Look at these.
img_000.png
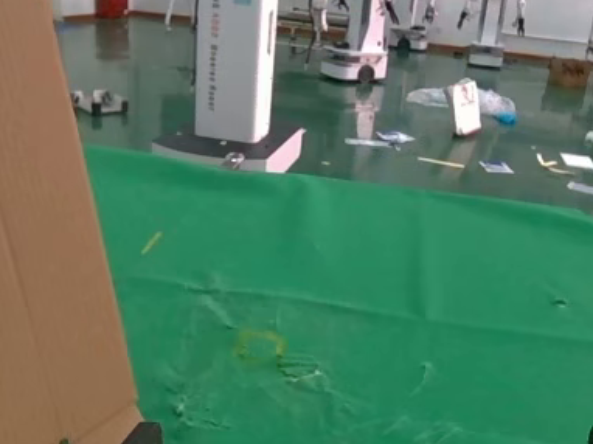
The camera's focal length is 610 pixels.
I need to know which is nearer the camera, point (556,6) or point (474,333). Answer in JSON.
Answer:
{"value": "point (474,333)"}
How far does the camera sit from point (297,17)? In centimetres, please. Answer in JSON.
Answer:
{"value_cm": 596}
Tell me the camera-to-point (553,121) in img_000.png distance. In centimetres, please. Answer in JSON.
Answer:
{"value_cm": 448}
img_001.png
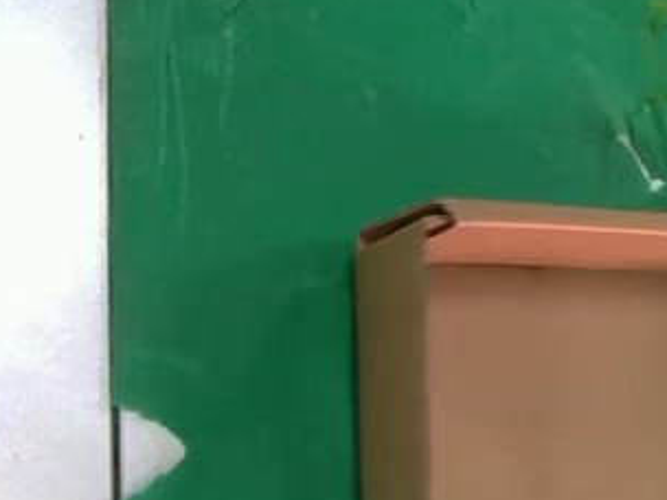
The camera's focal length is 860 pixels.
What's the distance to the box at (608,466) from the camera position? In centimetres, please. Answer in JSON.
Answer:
{"value_cm": 27}
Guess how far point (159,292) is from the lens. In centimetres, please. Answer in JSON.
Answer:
{"value_cm": 24}
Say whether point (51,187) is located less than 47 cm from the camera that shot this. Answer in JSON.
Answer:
{"value": true}
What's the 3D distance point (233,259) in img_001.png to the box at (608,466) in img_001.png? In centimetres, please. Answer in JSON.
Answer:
{"value_cm": 14}
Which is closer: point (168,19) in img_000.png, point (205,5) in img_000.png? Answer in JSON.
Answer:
{"value": "point (205,5) in img_000.png"}
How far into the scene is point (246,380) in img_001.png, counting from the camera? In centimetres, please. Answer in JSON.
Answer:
{"value_cm": 24}
